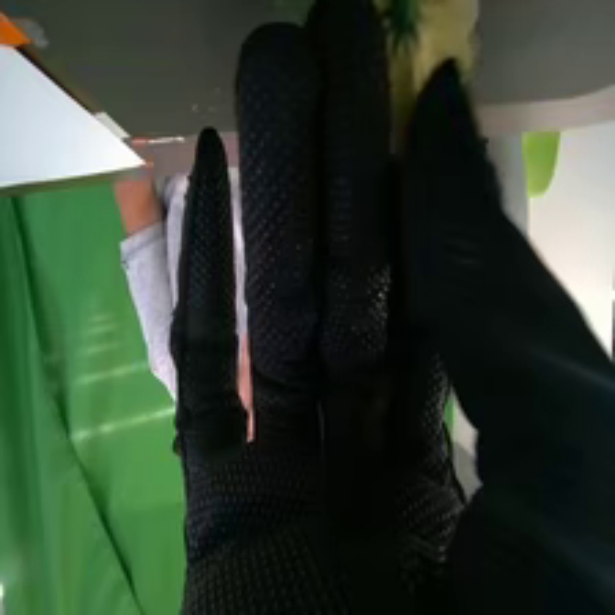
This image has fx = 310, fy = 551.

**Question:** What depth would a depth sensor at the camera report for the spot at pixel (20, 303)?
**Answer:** About 84.4cm from the camera.

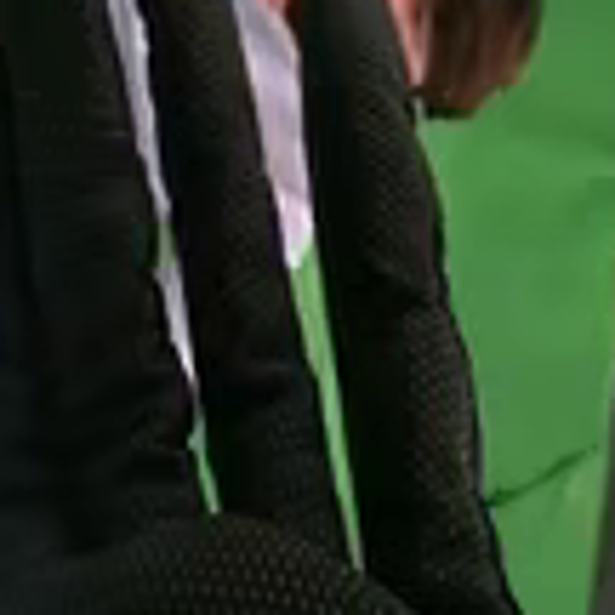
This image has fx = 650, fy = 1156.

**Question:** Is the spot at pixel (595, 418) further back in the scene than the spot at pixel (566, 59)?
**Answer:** yes

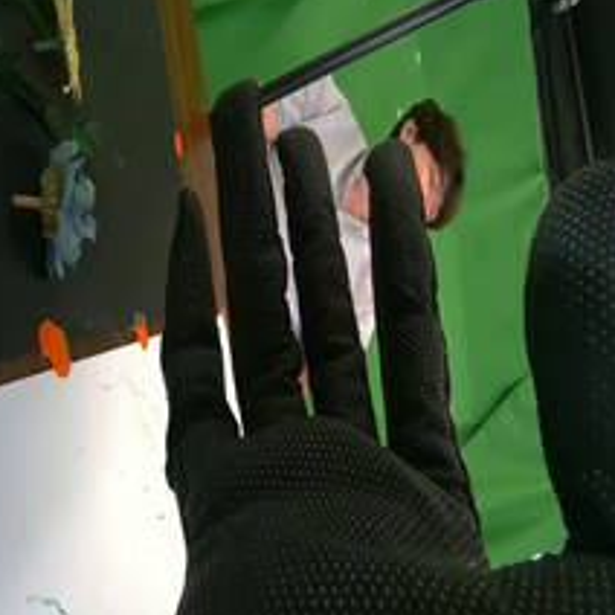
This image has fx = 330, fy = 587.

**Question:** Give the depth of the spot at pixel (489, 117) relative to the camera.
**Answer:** 88.6cm from the camera.

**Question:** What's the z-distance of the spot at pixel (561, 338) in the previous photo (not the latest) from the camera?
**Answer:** It's about 105.4cm away.

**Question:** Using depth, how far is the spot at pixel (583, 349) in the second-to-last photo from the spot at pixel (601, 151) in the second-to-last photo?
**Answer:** About 18.6cm, straight-line.

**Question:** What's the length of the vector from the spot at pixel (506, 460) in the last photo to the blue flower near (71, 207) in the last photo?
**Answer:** They're about 119.9cm apart.

